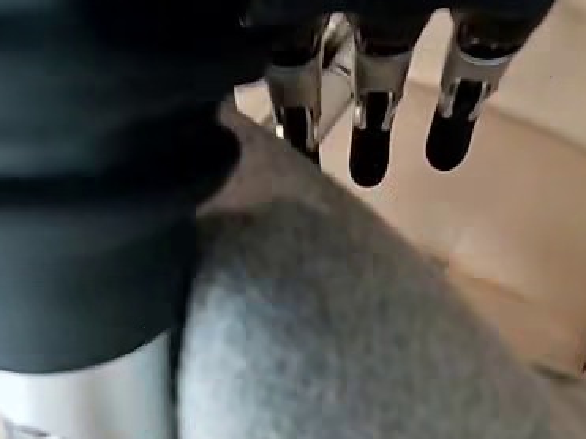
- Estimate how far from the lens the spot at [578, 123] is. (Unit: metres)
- About 0.563 m.
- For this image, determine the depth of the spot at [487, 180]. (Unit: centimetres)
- Around 53.6 cm.
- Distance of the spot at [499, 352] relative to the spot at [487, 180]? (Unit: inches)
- The distance is about 19.3 in.
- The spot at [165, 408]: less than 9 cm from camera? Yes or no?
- Yes
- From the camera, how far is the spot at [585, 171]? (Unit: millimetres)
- The depth is 541 mm.
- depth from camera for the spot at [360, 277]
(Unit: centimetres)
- Close to 7.7 cm.
